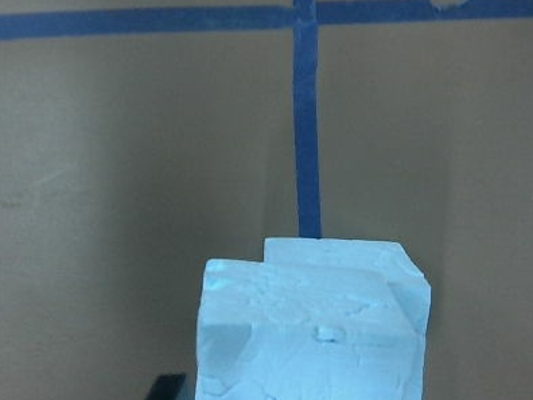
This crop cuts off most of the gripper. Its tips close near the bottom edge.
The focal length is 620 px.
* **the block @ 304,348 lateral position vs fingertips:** left by 0.020 meters
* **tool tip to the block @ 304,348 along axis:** 0.035 meters
